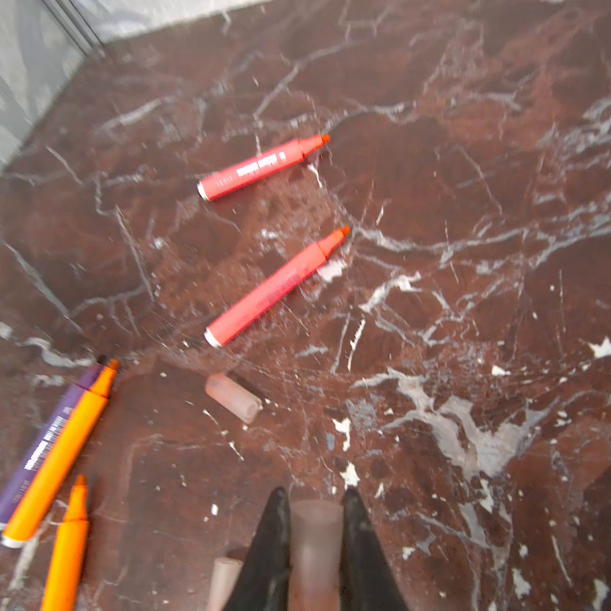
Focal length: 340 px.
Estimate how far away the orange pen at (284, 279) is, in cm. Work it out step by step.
Actual span ≈ 12.4 cm
Edge pixels: (208, 342), (349, 227)
Span in the image = √((349 − 208)² + (342 − 227)²) = 182 px
Distance = focal length × actual span ÷ span in the image = 340 × 12.4 ÷ 182 = 23.2 cm
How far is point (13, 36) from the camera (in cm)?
53.9
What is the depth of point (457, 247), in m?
0.219
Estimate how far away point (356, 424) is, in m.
0.195
